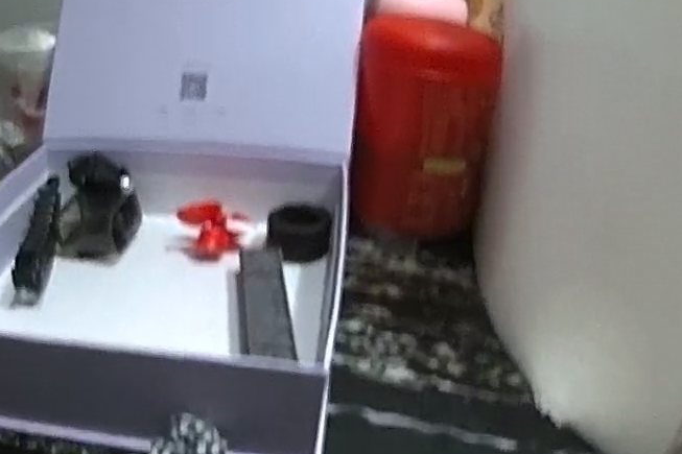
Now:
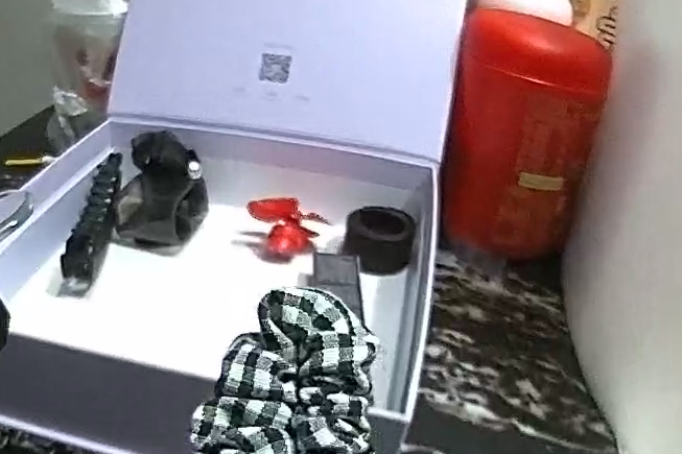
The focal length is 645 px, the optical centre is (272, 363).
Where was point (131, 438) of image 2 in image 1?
[87, 422]
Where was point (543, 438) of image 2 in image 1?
[461, 393]
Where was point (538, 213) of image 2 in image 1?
[444, 195]
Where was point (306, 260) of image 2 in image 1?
[233, 257]
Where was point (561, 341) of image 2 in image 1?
[474, 308]
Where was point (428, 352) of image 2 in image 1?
[346, 327]
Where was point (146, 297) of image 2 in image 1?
[91, 302]
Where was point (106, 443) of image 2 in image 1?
[65, 427]
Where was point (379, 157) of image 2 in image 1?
[293, 159]
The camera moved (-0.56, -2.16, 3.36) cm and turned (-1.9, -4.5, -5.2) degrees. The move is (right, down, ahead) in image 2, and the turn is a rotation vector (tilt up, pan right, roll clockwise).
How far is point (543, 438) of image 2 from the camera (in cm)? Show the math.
Same point in image 1: (461, 393)
Lens distortion: too large to triangulate
Depth ≈ 29.2 cm
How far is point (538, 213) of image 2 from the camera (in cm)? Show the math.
Same point in image 1: (444, 195)
Lens distortion: too large to triangulate
Depth ≈ 37.6 cm
